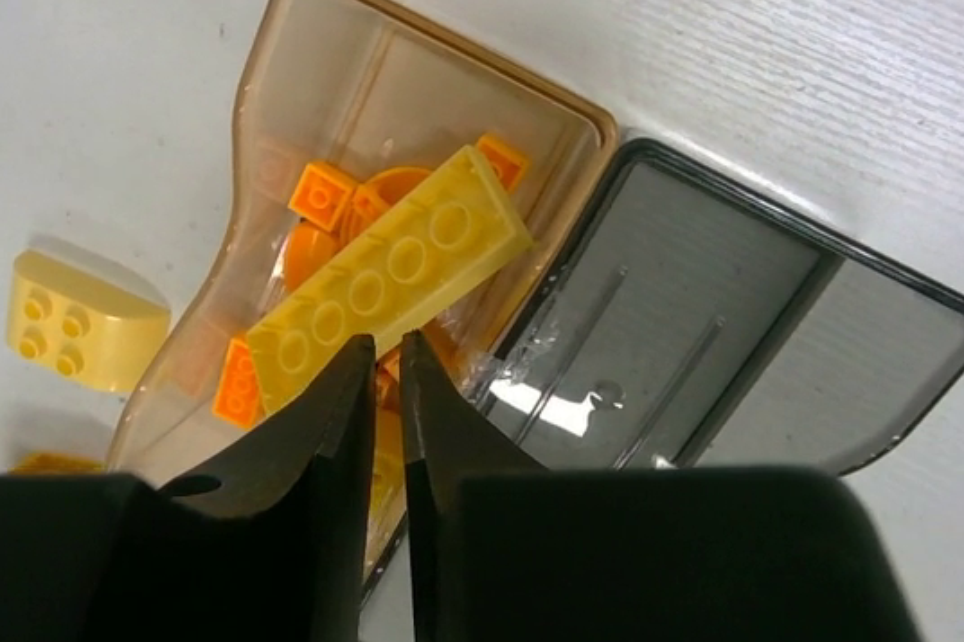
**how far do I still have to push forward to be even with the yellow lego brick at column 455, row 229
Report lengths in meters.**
Around 0.044 m.

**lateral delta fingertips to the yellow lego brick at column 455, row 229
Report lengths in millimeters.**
Right by 16 mm.

